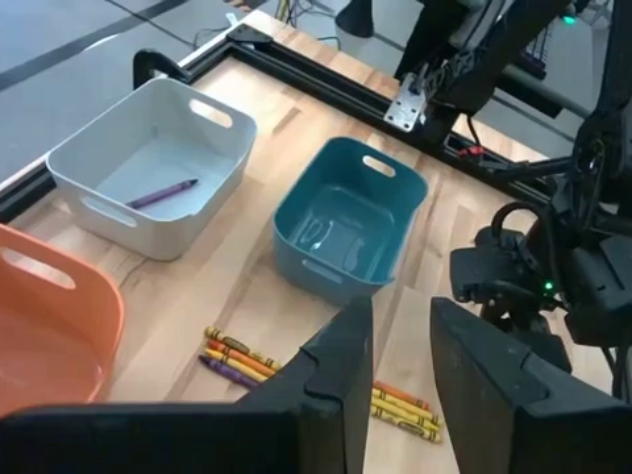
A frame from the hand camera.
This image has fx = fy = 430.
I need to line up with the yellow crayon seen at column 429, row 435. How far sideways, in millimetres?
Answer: 55 right
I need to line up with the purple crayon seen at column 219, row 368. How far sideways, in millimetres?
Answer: 149 left
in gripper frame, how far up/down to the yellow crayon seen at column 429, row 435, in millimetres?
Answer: 278 down
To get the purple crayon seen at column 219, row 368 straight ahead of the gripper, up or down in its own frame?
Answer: down
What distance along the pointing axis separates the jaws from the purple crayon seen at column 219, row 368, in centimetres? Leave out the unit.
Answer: 24.1
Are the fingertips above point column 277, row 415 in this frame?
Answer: yes
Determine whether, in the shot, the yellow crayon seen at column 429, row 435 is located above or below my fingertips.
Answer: below
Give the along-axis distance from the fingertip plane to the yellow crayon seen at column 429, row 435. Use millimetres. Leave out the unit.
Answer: 242
